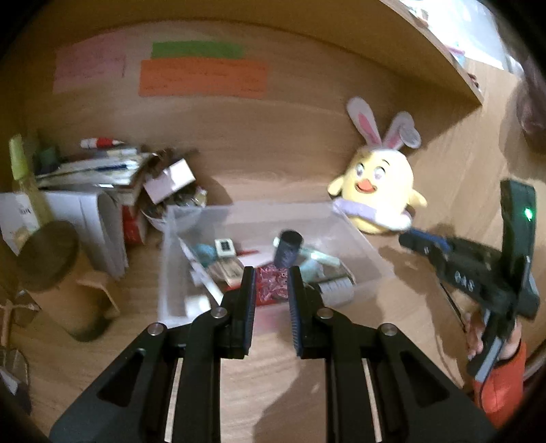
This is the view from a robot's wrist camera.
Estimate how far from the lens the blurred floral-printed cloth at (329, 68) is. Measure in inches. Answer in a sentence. I can't find the blurred floral-printed cloth in this picture.
